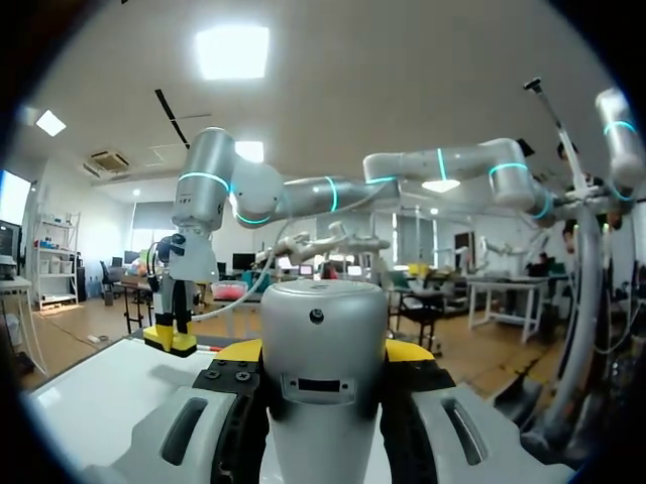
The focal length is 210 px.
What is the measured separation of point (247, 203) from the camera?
14.56 inches

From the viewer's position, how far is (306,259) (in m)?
1.522

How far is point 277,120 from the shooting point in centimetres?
216.7

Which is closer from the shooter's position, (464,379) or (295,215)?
(295,215)

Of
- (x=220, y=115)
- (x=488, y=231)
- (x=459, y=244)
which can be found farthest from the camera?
(x=459, y=244)

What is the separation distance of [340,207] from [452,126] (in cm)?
253.7

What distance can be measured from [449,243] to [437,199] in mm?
1253

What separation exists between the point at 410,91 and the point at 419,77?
0.750 ft

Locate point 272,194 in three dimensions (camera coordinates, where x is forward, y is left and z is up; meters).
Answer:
(0.389, 0.106, 0.105)

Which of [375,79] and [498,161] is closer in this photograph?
[498,161]

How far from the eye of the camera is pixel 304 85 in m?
1.604

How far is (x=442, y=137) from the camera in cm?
227.7

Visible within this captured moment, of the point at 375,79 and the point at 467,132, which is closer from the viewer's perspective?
the point at 375,79

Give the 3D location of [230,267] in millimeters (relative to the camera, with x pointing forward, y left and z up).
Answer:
(4441, 2176, -417)

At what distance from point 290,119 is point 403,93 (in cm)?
131.6

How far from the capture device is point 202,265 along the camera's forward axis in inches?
11.67

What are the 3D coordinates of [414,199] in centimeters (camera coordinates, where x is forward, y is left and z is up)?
(462.0, -202.1, 117.0)

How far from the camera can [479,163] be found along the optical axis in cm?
42.4

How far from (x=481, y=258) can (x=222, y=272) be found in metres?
5.131

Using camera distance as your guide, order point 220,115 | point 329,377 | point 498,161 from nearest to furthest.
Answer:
point 329,377
point 498,161
point 220,115

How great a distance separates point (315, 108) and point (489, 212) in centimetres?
472.1

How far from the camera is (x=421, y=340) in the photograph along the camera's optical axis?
6.224 feet

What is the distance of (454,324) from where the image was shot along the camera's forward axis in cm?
305.2
